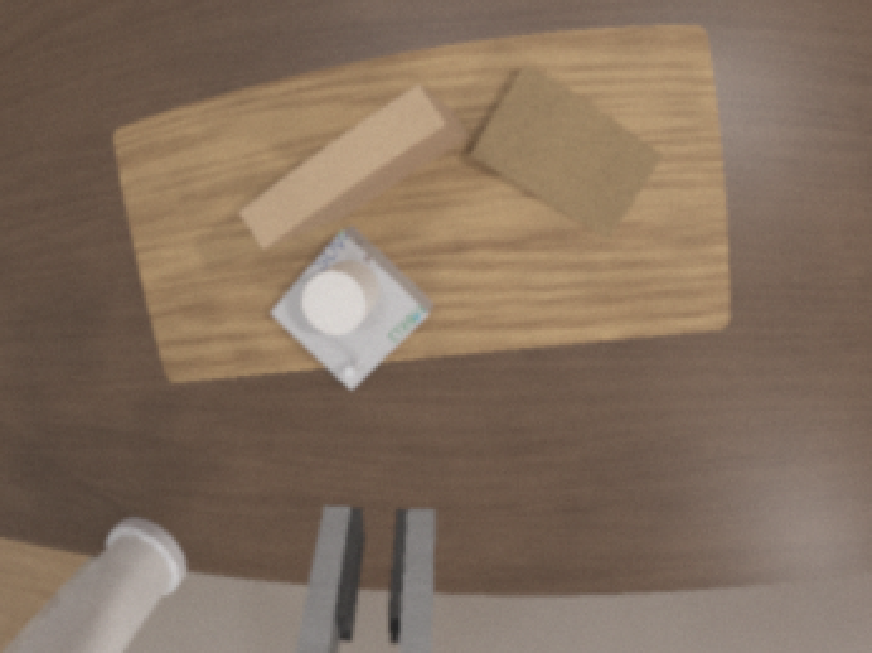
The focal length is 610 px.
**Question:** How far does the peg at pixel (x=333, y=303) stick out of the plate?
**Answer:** 4.2 cm

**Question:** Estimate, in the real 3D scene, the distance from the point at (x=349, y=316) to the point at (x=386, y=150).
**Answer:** 14.0 cm

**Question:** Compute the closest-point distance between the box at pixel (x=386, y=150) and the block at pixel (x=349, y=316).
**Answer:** 0.8 cm

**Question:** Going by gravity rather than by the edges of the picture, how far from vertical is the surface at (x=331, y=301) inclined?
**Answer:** 90°

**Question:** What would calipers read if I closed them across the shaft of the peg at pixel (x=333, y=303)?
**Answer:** 4.2 cm

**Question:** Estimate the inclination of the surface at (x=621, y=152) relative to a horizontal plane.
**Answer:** 10°

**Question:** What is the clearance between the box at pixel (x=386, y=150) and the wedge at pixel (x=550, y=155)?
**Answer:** 0.8 cm

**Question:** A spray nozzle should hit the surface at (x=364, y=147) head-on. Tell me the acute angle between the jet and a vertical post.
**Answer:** 0°

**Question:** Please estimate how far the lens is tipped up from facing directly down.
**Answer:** 17°

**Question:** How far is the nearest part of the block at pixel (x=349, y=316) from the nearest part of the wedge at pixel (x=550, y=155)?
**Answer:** 9.7 cm

